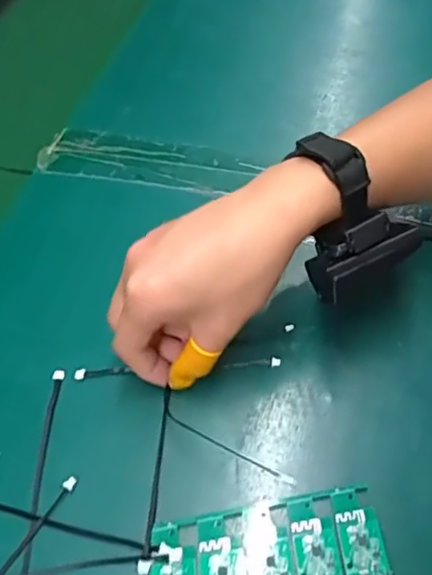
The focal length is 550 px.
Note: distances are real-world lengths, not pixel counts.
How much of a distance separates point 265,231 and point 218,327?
2.41 inches

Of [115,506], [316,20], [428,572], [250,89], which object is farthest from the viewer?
[316,20]

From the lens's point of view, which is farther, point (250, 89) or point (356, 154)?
point (250, 89)

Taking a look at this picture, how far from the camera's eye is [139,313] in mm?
314

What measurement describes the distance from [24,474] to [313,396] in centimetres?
17.2

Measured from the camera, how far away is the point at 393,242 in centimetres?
32.3

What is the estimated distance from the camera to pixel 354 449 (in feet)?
1.121

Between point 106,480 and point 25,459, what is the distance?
2.01 inches

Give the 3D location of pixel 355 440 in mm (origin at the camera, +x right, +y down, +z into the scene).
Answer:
(85, 90, 344)

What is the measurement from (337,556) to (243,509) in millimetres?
55

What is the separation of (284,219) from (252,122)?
0.222 meters

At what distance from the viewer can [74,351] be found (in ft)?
1.286

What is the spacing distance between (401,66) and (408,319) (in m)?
0.320

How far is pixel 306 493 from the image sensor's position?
1.086 feet

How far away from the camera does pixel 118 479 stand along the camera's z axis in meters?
0.348

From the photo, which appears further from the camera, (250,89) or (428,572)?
(250,89)

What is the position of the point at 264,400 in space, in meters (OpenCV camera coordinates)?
(0.033, 0.068, 0.365)

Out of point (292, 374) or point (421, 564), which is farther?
point (292, 374)

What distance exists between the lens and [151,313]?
313 mm

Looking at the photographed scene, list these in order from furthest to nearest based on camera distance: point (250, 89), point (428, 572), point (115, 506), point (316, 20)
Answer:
point (316, 20), point (250, 89), point (115, 506), point (428, 572)

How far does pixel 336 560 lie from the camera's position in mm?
310

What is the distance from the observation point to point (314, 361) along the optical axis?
37.2cm

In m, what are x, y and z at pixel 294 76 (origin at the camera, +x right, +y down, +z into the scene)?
(0.079, -0.214, 0.529)
